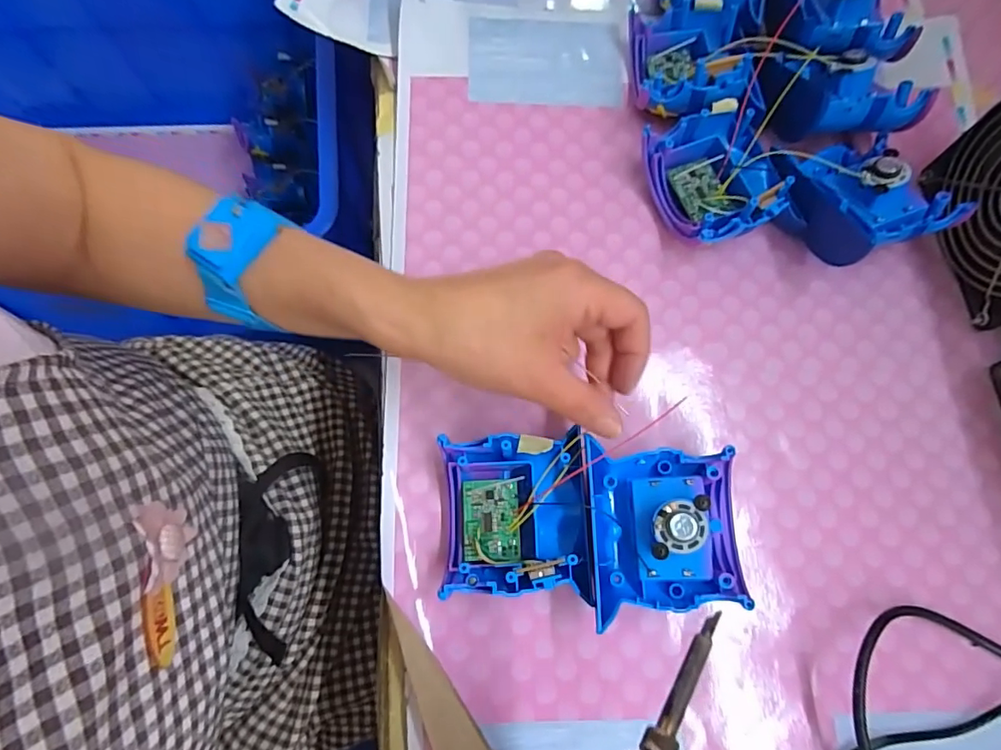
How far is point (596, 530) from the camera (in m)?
0.26
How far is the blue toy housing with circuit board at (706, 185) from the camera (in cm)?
33.8
